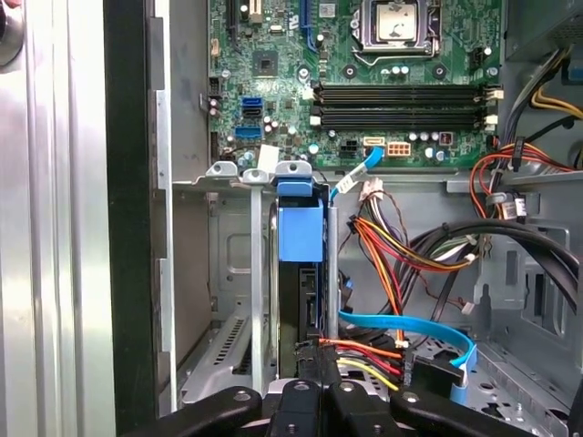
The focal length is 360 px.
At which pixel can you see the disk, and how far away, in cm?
(301,232), 17.4 cm

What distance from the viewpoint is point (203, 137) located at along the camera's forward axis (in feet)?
0.996

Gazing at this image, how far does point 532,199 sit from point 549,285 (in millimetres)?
91

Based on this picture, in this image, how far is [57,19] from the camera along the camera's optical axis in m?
0.329

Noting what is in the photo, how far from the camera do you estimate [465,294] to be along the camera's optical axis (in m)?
0.325

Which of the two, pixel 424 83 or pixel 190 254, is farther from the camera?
pixel 424 83

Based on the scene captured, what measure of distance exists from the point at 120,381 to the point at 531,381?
257mm

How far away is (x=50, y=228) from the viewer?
34.0cm

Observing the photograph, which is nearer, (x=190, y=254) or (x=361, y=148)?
(x=190, y=254)

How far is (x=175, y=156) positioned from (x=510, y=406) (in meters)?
0.263

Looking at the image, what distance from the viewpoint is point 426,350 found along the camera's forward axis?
11.70 inches

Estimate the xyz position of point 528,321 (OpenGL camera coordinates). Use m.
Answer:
(0.177, -0.074, -0.266)

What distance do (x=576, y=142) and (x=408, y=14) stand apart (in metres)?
0.184

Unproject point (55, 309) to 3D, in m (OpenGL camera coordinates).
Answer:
(-0.228, -0.084, -0.344)

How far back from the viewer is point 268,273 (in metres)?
0.184

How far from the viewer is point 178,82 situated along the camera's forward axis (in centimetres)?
24.7

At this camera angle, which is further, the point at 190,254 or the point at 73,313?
the point at 73,313

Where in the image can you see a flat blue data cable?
(411, 328)

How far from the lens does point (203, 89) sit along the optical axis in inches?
11.86
